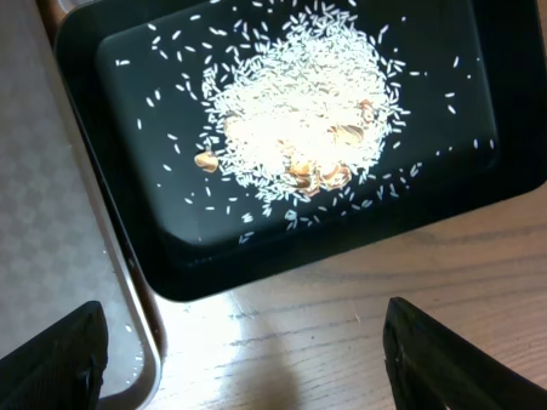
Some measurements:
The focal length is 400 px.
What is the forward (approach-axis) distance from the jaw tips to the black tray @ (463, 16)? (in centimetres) 21.5 cm.
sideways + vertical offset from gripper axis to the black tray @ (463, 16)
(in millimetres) Right: 150 mm, up: 68 mm.
